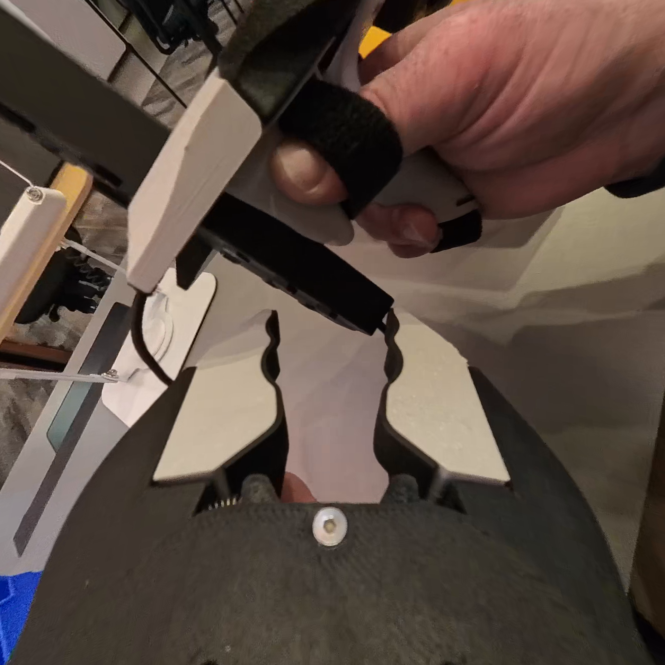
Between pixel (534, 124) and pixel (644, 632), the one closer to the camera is pixel (534, 124).
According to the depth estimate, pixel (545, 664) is 3.6 cm from the camera.
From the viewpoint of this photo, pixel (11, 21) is 6.6 cm away.
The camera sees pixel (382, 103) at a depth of 8.2 cm.
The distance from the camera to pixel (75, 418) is 44.9 cm.
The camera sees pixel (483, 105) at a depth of 8.6 cm.
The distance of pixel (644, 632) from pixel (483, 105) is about 32.1 cm.
